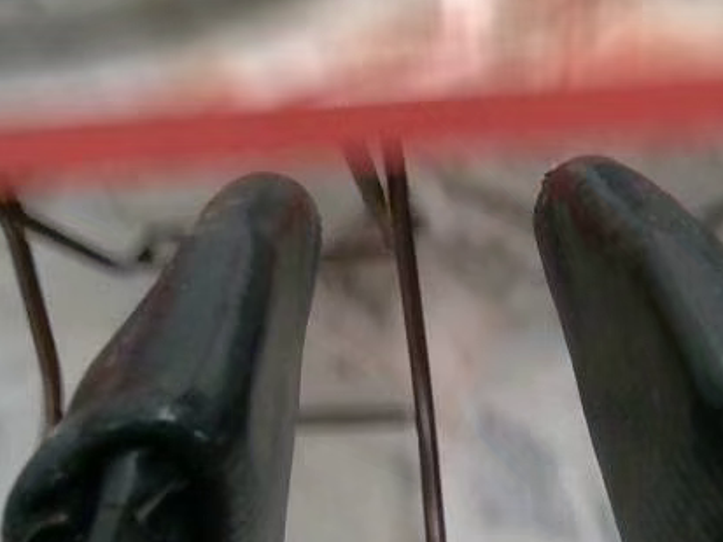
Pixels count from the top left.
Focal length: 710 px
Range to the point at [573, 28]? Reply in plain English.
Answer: 5.3 inches or so.
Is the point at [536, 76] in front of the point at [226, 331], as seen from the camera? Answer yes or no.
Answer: no
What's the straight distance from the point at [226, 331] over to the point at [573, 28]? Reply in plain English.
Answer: About 4.0 inches, straight-line.
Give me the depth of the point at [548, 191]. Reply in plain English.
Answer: 4.8 inches.
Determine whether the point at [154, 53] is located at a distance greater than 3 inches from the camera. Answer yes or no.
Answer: yes
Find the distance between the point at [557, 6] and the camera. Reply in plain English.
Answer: Close to 5.6 inches.
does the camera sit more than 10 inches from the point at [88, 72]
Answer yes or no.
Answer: no
